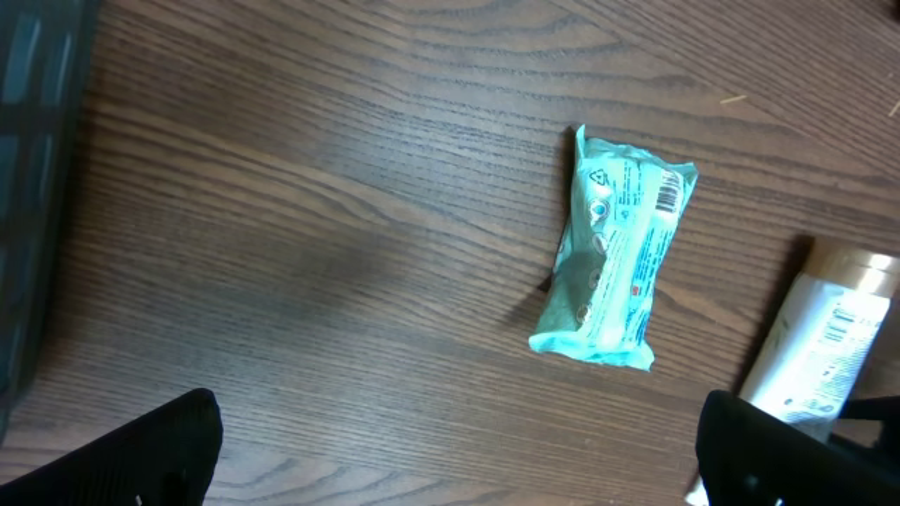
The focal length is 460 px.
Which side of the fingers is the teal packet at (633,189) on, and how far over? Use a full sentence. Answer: Compared with the fingertips, the teal packet at (633,189) sits off to the side by 3.8 in to the right.
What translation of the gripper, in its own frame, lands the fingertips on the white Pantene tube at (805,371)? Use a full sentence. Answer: Go 9.3 in to the right, 5.2 in down and 6.5 in forward.
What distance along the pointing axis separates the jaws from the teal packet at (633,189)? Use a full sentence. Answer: In the gripper's forward direction, the gap from the tips to the teal packet at (633,189) measures 6.3 in.
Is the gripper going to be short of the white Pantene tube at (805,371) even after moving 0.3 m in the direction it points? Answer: nope
